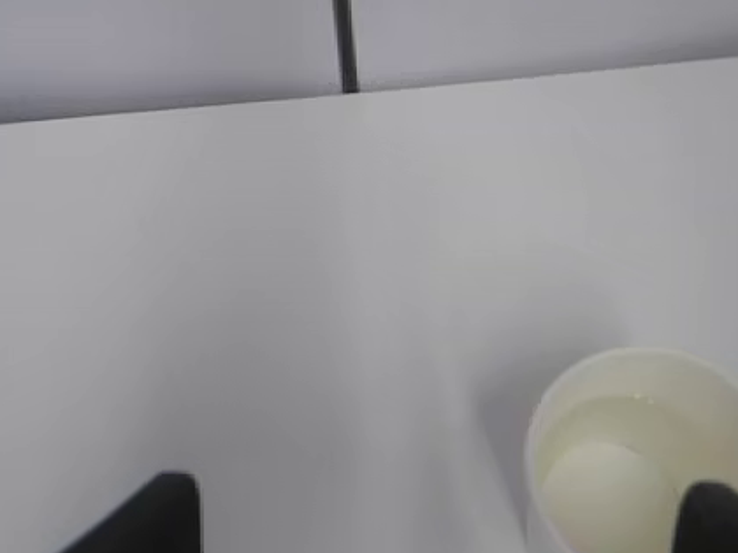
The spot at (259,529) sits 33 centimetres from the camera.
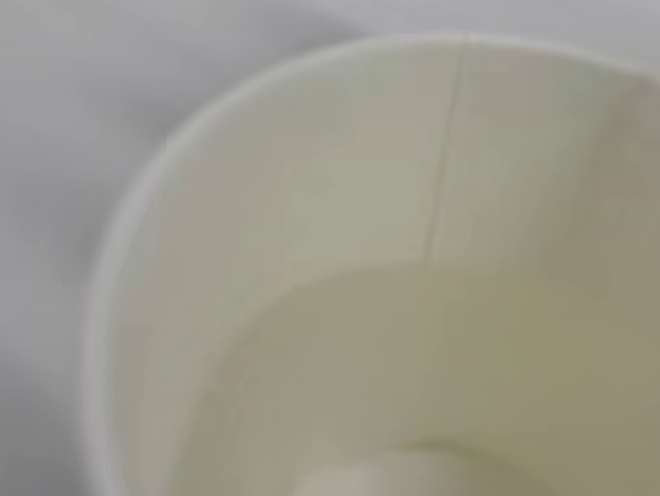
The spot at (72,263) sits 27 centimetres from the camera.
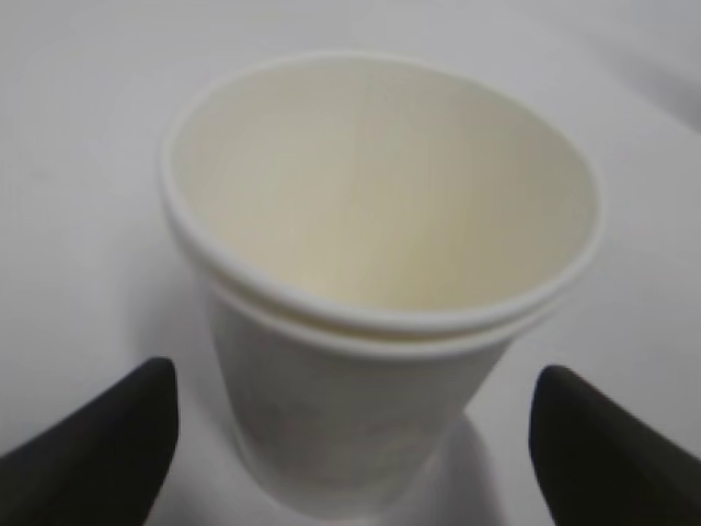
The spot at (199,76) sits 28 centimetres from the camera.
